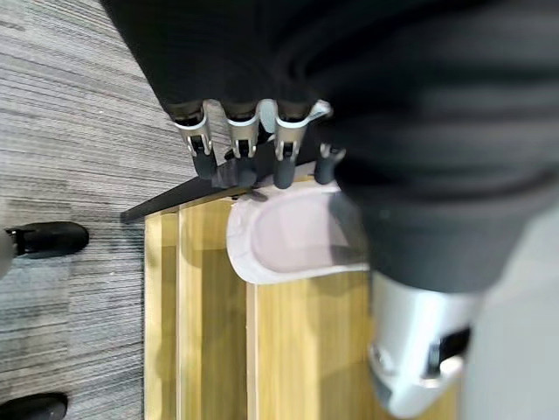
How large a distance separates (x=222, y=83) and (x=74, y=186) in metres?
0.617

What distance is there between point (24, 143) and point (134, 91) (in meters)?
0.230

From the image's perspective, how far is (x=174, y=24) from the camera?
0.047 m

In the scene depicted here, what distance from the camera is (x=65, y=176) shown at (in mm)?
525

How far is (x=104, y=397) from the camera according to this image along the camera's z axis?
550 millimetres

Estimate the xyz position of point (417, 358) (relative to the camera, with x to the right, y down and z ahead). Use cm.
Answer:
(3.9, 3.9, 8.1)

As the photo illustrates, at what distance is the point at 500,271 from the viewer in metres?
0.062

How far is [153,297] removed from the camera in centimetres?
52.5

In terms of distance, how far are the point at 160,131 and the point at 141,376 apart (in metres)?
0.545

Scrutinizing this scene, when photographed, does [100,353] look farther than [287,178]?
Yes

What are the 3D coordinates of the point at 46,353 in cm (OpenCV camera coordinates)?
(-43.8, 23.4, 49.7)

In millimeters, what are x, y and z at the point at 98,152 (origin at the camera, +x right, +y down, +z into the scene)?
(-381, -149, 555)

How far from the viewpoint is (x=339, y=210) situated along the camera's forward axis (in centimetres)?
23.9

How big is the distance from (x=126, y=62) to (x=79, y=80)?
103 mm

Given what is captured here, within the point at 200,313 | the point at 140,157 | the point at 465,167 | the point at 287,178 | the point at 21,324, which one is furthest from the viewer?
the point at 140,157

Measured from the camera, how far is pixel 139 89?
1.972ft

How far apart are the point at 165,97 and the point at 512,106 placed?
75 mm

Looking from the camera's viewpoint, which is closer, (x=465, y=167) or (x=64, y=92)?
(x=465, y=167)

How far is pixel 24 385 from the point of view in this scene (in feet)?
1.561

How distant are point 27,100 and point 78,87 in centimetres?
8.8

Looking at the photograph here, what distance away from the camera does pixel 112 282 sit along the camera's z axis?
0.563 meters

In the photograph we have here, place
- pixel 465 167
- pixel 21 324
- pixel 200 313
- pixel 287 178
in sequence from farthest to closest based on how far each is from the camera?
pixel 21 324
pixel 200 313
pixel 287 178
pixel 465 167
